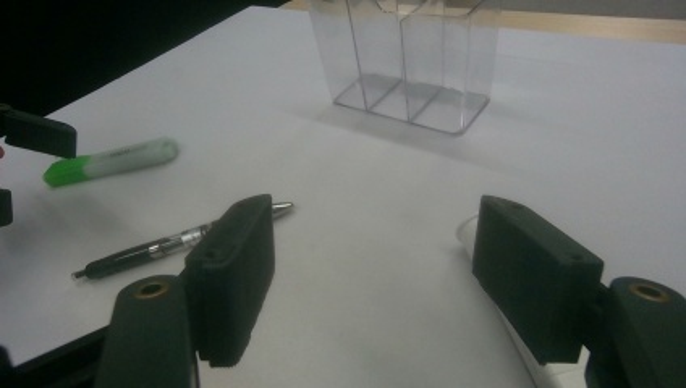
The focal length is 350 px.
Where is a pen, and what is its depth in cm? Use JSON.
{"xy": [156, 249], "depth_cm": 22.9}
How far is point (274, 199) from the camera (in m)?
0.253
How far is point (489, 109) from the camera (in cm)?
27.9
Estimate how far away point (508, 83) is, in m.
0.298
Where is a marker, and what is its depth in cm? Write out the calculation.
Position in the image: (152, 152)
Endpoints: (43, 177), (176, 147)
Span in the image = √((176 − 43)² + (177 − 147)²) = 136 px
Real span ≈ 12.2 cm
Distance = focal length × real span / span in the image = 350 × 12.2 / 136 = 31.4 cm
